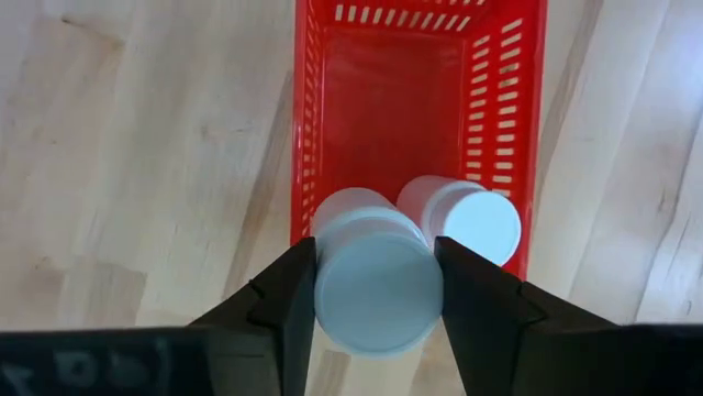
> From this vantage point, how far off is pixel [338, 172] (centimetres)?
approximately 21.3cm
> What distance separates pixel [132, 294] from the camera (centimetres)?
approximately 20.8cm
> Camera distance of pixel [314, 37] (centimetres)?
approximately 17.6cm
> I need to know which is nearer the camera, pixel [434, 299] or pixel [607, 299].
pixel [434, 299]
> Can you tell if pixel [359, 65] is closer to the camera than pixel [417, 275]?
nope
